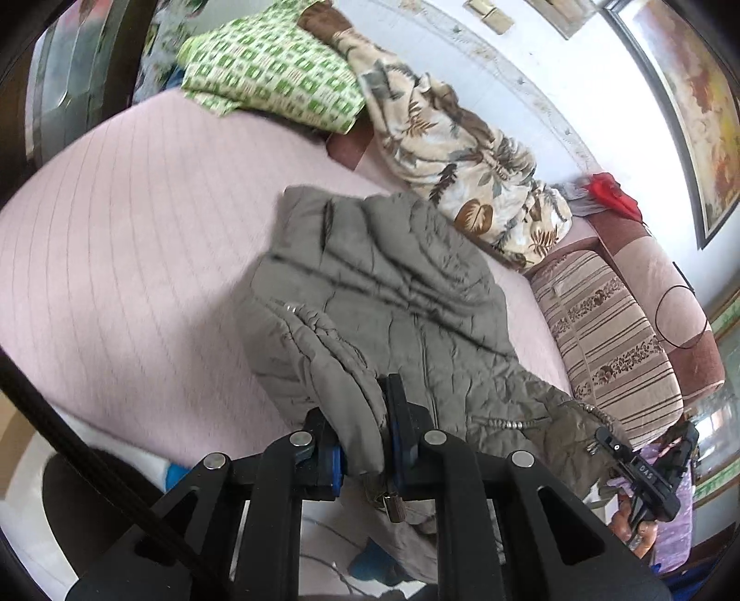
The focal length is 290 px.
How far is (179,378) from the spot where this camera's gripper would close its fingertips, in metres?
0.221

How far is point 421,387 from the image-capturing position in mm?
355

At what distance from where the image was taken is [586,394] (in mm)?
634

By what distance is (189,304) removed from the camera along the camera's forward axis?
280 mm

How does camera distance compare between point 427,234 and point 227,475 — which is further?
point 427,234

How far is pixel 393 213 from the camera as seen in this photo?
42.5 cm

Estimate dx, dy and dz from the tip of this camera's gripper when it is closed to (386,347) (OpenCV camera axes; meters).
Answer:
(0.023, 0.014, 0.235)

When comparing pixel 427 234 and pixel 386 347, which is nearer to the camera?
pixel 386 347

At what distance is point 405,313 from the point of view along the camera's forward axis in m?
0.441

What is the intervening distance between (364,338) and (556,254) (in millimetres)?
950

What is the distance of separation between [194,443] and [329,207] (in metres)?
0.364

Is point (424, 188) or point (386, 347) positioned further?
point (424, 188)

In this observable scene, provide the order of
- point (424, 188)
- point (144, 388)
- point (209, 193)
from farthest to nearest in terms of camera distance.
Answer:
point (424, 188), point (209, 193), point (144, 388)

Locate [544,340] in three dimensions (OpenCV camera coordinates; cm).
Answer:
(55.2, 9.5, 77.1)

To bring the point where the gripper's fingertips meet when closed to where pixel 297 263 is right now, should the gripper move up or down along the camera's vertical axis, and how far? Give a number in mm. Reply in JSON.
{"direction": "up", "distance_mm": 95}

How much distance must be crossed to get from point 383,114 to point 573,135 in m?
0.860

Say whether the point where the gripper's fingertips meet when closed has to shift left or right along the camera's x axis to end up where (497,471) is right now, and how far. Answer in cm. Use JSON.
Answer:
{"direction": "right", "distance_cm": 3.6}

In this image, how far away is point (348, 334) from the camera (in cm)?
34.4

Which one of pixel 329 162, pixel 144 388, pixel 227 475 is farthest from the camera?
pixel 329 162

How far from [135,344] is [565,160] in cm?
143.2

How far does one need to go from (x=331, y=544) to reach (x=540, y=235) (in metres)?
1.049

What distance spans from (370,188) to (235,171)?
1.218 ft

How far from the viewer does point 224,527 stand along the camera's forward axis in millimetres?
47

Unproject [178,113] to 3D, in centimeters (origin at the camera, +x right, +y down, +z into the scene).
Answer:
(-44.9, -46.3, 44.0)

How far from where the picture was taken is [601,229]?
80.4cm

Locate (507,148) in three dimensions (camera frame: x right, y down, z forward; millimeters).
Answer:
(473, -552, 778)

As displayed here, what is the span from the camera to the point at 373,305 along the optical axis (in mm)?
402
